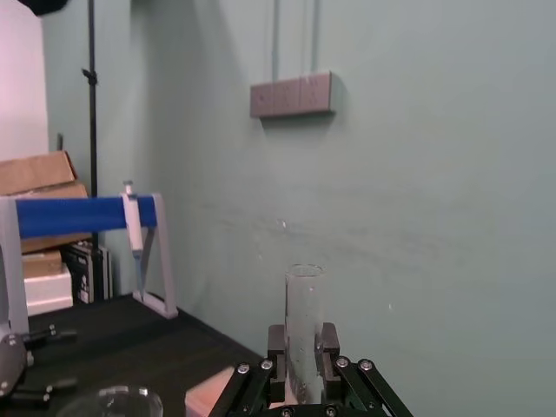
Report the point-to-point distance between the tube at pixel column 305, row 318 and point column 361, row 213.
about 662 mm
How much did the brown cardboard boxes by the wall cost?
I can't tell what the cardboard boxes cost from the photo.
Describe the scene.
A black gripper holds a clear, upright tube in front of a pale blue-green wall. To the left, a dark table has a rack with a blue bar on it, and cardboard boxes are stacked behind. A row of pinkish-grey boxes is mounted on the wall above.
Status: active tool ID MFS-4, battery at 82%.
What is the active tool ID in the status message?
The active tool ID is MFS-4.
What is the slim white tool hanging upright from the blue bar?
A pipette.
